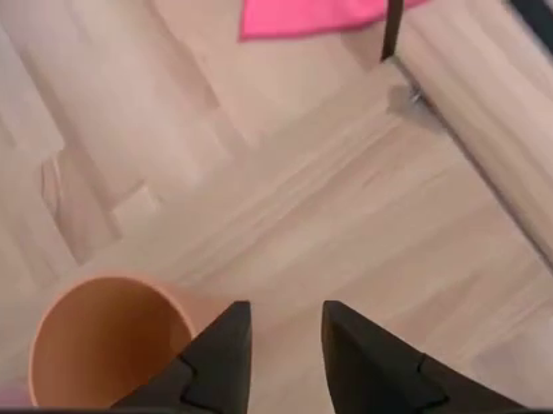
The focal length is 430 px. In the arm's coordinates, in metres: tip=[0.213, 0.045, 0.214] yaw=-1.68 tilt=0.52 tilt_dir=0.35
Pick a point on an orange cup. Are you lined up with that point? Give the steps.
Orange cup: pixel (110, 339)
Going straight down, the gripper lands at: (339, 297)
Gap right in the image ≈ -0.125 m
Gap up in the image ≈ -0.023 m
Image right, in the arm's axes = (cos(yaw), sin(yaw)) = (cos(-1.68), sin(-1.68)) = (-0.109, -0.994)
Image up, in the arm's axes = (-sin(yaw), cos(yaw)) = (0.994, -0.109)
Move = gap right × image right + gap up × image up = -0.125 × (-0.109, -0.994) + (-0.023) × (0.994, -0.109) = (-0.009, 0.127) m
Goal = tip + move = (0.213, 0.045) + (-0.009, 0.127) = (0.204, 0.172) m
Distance to move = √((-0.009)² + 0.127²) = 0.127 m
Lined up (within 0.02 m)? 0.127 ≥ 0.02, so no
